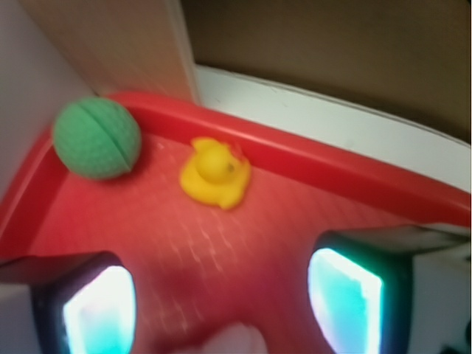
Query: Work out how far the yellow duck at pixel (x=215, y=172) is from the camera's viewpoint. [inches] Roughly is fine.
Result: 4
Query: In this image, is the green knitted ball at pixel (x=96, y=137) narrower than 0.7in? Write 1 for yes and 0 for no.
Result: 0
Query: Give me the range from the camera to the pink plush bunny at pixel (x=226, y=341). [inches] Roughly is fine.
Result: 3
